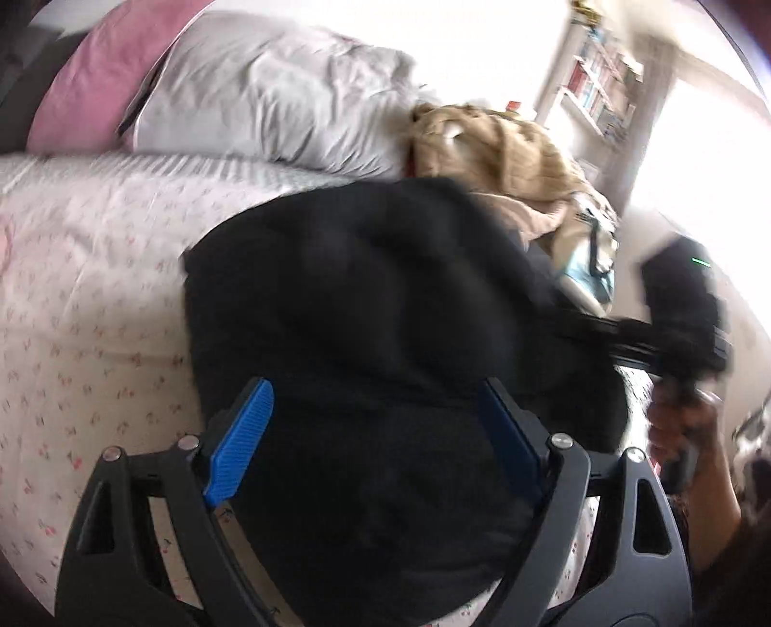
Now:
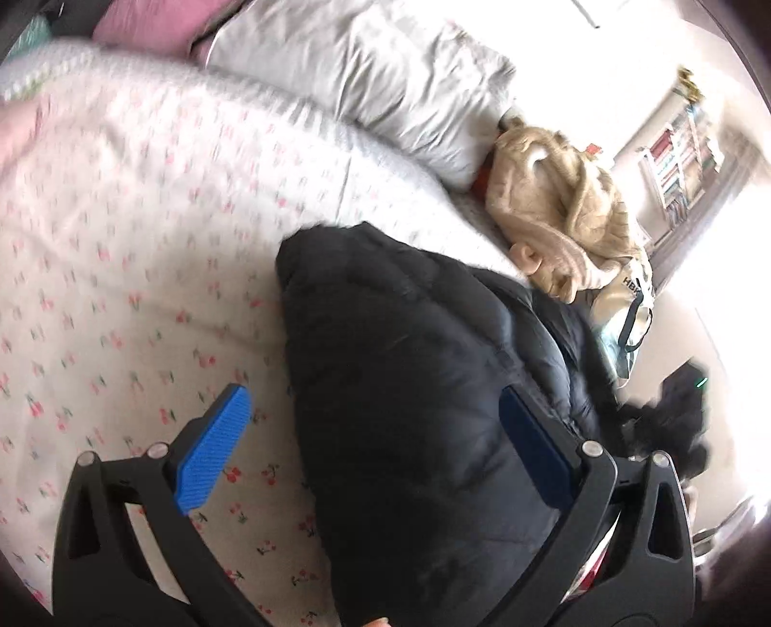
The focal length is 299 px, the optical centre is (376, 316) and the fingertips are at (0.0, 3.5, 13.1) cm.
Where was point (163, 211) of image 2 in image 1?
[138, 285]
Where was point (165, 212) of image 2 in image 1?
[141, 285]
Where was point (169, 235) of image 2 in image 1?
[149, 302]
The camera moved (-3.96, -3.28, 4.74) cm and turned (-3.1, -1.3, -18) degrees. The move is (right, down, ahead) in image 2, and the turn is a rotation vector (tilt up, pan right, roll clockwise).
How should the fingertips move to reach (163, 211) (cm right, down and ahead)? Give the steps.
In image 1: (138, 285)
Lens distortion: too large to triangulate
Depth ≈ 22.0 cm
Right of the camera ≈ -20.6 cm
Down from the camera ≈ -10.2 cm
Offset = (right, down, depth) − fingertips = (-20.6, -10.2, 22.0) − (0.0, 3.5, 13.1) = (-20.6, -13.7, 8.9) cm
Between the fingers? no
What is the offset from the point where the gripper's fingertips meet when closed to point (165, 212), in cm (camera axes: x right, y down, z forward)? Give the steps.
In image 1: (141, 285)
Lens distortion: too large to triangulate
Depth ≈ 22.1 cm
Right of the camera ≈ -20.3 cm
Down from the camera ≈ -10.0 cm
Offset = (right, down, depth) − fingertips = (-20.3, -10.0, 22.1) − (0.0, 3.5, 13.1) = (-20.3, -13.5, 9.0) cm
Between the fingers? no
